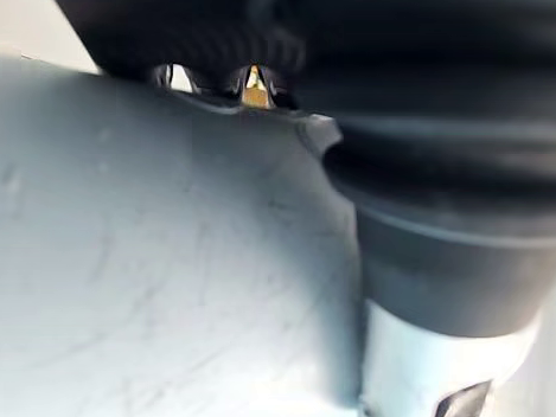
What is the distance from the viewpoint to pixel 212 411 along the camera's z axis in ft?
0.230

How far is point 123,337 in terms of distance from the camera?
6.4cm

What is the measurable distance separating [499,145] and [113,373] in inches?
2.85

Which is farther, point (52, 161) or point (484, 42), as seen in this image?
point (52, 161)

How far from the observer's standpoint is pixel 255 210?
0.078m

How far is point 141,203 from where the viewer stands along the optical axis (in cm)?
7.1

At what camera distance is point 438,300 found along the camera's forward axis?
0.063 meters

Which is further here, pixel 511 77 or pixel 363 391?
pixel 363 391

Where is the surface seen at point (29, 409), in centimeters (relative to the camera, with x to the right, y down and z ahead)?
(-4.2, 3.4, 5.9)

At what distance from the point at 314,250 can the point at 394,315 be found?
2.2 cm

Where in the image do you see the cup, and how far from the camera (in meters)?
(102, 283), 0.065 meters

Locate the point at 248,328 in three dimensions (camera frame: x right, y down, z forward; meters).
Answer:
(-0.006, 0.025, 0.072)

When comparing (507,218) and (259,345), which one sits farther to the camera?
(259,345)

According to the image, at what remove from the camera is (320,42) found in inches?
2.25

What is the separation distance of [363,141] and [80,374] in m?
0.063

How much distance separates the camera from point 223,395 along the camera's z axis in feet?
0.231

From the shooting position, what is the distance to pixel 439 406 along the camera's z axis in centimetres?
7.2

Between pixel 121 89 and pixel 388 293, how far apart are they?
0.068m
